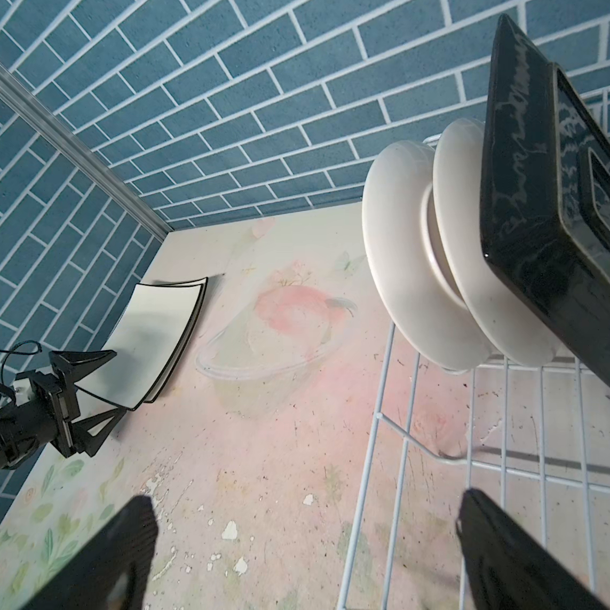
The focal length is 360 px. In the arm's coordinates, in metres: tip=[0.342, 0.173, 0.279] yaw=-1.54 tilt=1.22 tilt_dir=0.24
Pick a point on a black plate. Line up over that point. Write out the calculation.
Black plate: at (564, 217)
Going straight down, the gripper lands at: (471, 586)
Gap right in the picture ≈ 0.116 m
Gap up in the picture ≈ 0.132 m
Picture right, in the arm's axes = (cos(yaw), sin(yaw)) = (cos(-1.54), sin(-1.54)) = (0.031, -1.000)
Picture up, in the arm's axes = (-sin(yaw), cos(yaw)) = (1.000, 0.031)
Move = gap right × picture right + gap up × picture up = 0.116 × (0.031, -1.000) + 0.132 × (1.000, 0.031) = (0.136, -0.112) m
New position = tip + move = (0.342, 0.173) + (0.136, -0.112) = (0.478, 0.061) m
Distance to move = √(0.136² + (-0.112)²) = 0.176 m
Lined up before moving (within 0.02 m)? 0.176 ≥ 0.02, so no
